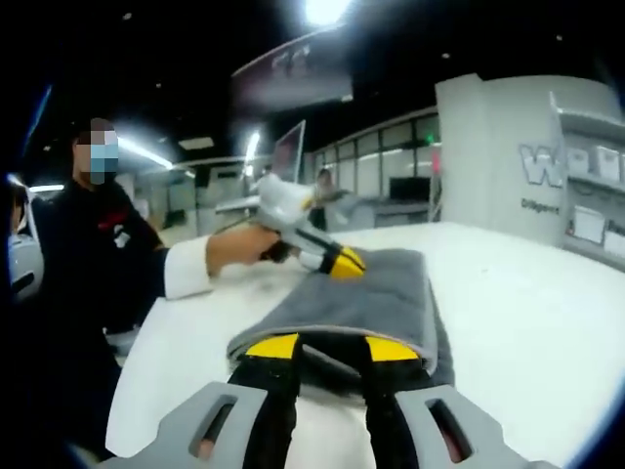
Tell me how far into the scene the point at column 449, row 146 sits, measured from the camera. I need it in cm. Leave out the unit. 208.9
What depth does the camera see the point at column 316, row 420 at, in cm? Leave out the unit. 10.8
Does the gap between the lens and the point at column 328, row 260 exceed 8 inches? Yes.
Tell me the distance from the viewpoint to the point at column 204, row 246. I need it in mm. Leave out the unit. 300
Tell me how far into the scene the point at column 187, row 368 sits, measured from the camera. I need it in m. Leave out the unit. 0.140
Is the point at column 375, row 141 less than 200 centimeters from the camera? No.
